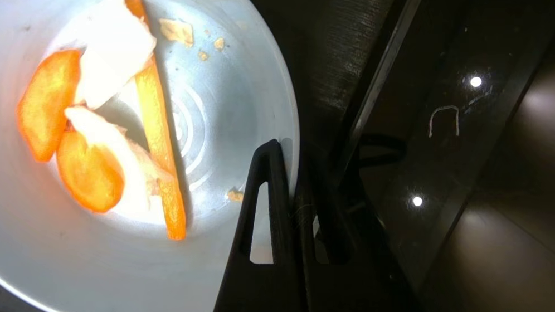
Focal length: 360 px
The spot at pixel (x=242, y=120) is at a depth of 150mm.
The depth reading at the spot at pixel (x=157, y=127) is 148mm.
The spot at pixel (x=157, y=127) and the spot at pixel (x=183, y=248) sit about 53mm from each other.
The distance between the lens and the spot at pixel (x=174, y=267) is 145mm.
